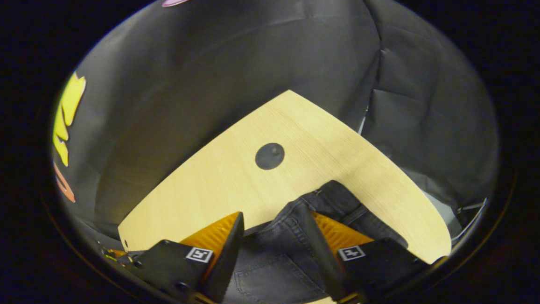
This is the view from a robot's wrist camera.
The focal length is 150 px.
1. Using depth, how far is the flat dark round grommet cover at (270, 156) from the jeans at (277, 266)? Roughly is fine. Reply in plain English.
approx 198 mm
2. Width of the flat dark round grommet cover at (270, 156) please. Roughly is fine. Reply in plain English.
Approximately 53 mm.
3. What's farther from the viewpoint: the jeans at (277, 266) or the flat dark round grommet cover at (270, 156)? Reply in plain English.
It would be the flat dark round grommet cover.
